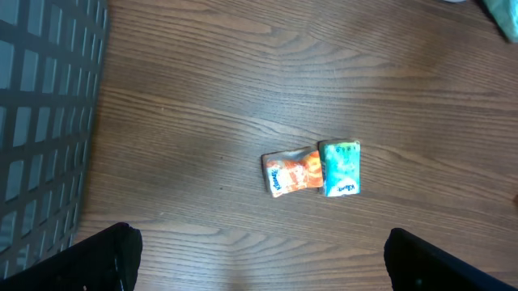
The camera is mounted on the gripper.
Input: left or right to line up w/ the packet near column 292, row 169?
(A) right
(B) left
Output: A
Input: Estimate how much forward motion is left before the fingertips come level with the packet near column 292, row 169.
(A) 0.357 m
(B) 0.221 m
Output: B
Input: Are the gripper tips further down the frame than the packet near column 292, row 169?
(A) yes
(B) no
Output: A
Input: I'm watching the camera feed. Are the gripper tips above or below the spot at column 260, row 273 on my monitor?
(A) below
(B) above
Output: B
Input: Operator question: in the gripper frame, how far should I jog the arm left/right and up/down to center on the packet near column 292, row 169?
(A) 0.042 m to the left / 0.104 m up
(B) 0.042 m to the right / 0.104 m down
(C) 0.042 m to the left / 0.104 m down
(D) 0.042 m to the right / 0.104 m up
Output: B
